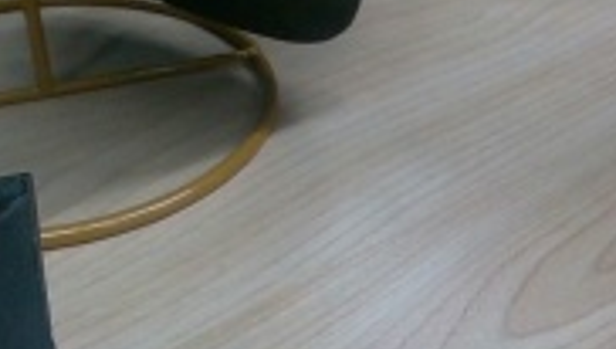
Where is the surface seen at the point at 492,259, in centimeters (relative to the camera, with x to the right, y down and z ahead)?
(5.1, 2.4, 20.3)

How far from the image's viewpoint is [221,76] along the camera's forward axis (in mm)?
278

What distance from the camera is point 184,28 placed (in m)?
0.308

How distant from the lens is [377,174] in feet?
0.764

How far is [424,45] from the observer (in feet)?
1.001

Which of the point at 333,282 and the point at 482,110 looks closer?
the point at 333,282

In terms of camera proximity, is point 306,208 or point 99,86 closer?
point 306,208

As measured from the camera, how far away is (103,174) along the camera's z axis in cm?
22.7

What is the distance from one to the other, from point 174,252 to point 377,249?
56mm

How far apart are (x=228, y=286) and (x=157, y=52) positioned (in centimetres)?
13.1

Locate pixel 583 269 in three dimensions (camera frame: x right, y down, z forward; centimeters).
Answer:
(7.6, 2.6, 20.1)

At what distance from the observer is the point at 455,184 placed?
9.06 inches

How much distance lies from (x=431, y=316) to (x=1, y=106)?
16.6 centimetres

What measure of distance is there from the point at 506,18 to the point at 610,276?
16.3 cm

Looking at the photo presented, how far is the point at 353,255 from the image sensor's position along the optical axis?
0.666 feet

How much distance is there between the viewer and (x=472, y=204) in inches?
8.74

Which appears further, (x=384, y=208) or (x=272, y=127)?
(x=272, y=127)

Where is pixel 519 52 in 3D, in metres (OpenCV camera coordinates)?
(0.088, -0.051, 0.305)

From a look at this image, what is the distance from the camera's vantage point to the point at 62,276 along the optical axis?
7.62 inches

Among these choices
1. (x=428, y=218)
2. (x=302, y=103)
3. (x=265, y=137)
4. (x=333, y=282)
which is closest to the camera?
(x=333, y=282)

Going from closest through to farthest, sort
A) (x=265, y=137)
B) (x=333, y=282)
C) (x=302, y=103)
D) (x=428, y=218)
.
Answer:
(x=333, y=282) < (x=428, y=218) < (x=265, y=137) < (x=302, y=103)

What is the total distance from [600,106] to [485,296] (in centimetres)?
11.7

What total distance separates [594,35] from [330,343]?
0.211m
